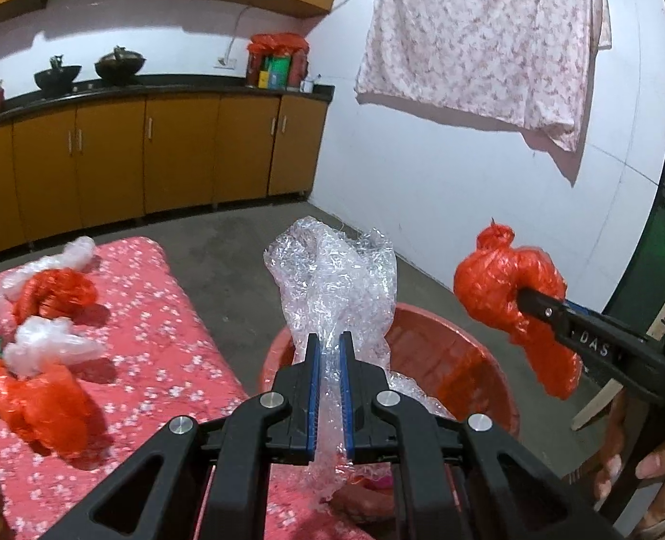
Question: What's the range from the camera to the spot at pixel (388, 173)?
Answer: 1554 millimetres

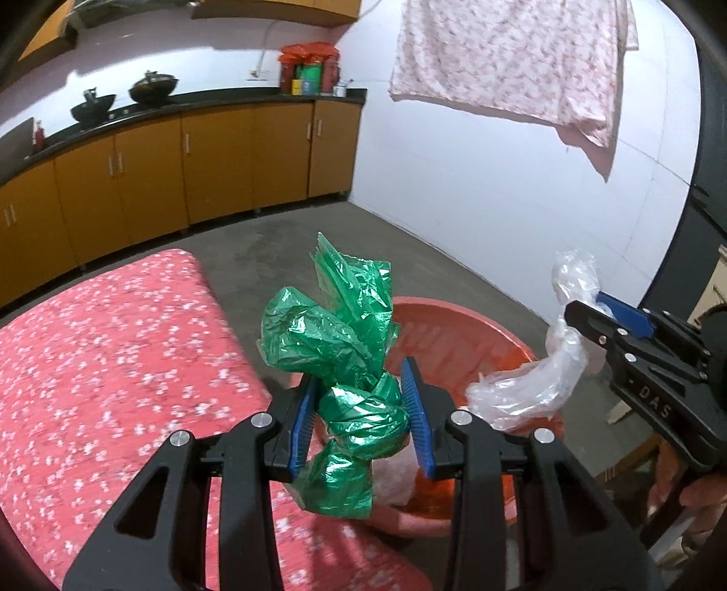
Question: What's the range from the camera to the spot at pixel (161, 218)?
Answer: 1193 millimetres

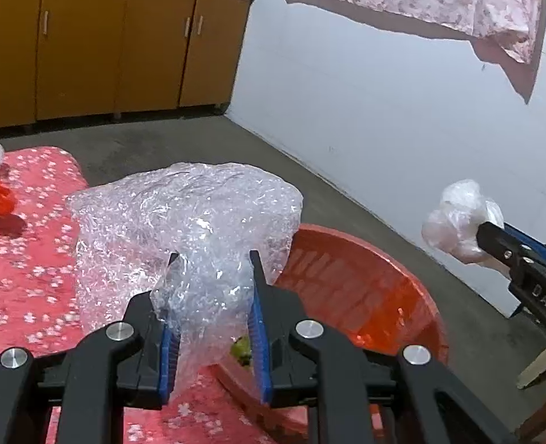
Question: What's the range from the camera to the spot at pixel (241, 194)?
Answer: 130 millimetres

